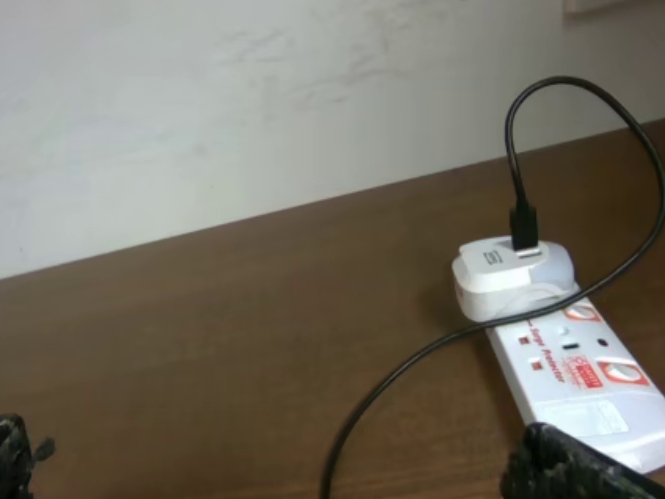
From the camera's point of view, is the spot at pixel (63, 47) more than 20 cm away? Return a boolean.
True

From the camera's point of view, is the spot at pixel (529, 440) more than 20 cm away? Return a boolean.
False

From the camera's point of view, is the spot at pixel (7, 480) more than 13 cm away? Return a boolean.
False

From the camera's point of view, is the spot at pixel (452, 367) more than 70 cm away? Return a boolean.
False

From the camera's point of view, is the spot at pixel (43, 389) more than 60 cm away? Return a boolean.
False

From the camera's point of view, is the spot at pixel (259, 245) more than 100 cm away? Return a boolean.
False

